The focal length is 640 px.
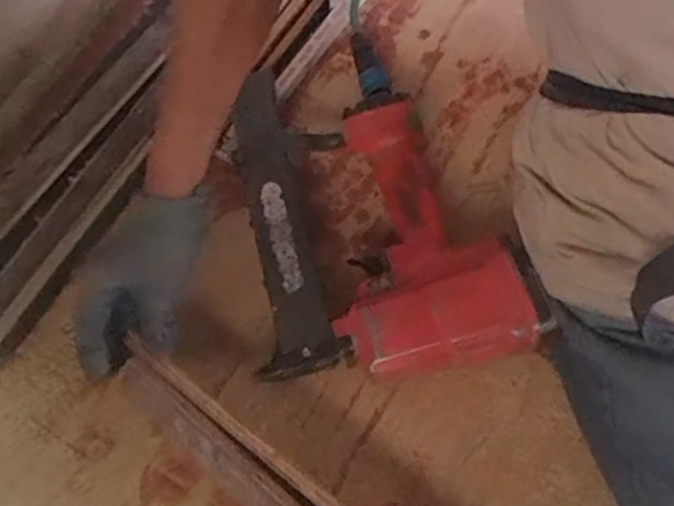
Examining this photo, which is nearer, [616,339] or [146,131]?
[616,339]

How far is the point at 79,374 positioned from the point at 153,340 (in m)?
0.114

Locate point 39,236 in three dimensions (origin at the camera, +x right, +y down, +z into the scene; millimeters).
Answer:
(-284, -16, 604)

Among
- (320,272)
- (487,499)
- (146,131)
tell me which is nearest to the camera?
(487,499)

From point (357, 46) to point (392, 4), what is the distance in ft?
0.337

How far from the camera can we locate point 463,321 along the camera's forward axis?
48.9 centimetres

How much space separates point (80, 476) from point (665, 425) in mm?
453

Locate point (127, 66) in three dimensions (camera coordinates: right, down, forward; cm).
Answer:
(-22.0, -19.6, 66.6)

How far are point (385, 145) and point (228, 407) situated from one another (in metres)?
0.268

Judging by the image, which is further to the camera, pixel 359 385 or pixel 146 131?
pixel 146 131

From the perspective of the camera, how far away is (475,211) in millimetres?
597

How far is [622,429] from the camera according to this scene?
1.512 feet

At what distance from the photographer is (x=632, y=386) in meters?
0.451

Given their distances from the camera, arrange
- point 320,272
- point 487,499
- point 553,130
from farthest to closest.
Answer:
point 320,272 → point 487,499 → point 553,130

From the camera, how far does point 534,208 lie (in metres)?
0.461

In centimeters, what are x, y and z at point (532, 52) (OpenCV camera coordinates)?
(20.3, -20.8, 66.4)

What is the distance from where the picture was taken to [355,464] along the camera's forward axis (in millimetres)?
516

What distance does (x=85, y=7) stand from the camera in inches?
29.14

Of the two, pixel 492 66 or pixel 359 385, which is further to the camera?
pixel 492 66

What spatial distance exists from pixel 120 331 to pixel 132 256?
74 mm

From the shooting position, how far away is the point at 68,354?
1.872 feet

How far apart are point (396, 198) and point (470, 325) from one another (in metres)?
0.135

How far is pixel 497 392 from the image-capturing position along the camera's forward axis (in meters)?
0.533
